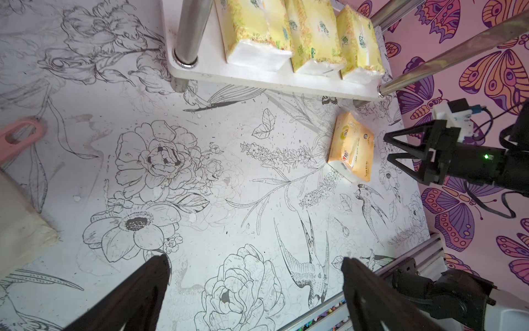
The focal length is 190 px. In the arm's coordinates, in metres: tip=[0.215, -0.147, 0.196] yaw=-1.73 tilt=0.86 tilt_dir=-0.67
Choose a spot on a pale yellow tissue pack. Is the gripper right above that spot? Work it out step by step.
Pale yellow tissue pack: pixel (254, 21)
Where the gripper would land: (189, 234)
Gap right in the image ≈ 0.035 m
Gap up in the image ≈ 0.237 m
Image right, in the arm's axes = (cos(yaw), sin(yaw)) = (cos(-1.73), sin(-1.73)) = (-0.159, -0.987)
Image up, in the arm's axes = (-sin(yaw), cos(yaw)) = (0.987, -0.159)
Move = gap right × image right + gap up × image up = 0.035 × (-0.159, -0.987) + 0.237 × (0.987, -0.159) = (0.228, -0.072) m
Goal = tip + move = (0.215, -0.147) + (0.228, -0.072) = (0.443, -0.219) m
Distance to move = √(0.228² + (-0.072)²) = 0.239 m
Lined up (within 0.02 m)? 0.239 ≥ 0.02, so no
